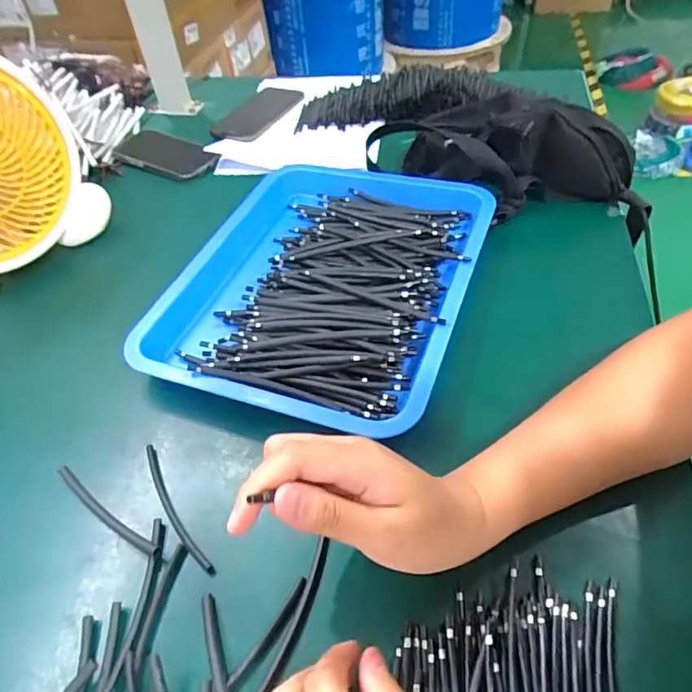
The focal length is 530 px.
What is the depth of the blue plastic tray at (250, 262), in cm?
51.2
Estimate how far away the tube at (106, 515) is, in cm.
38.1
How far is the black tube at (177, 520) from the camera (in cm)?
37.6
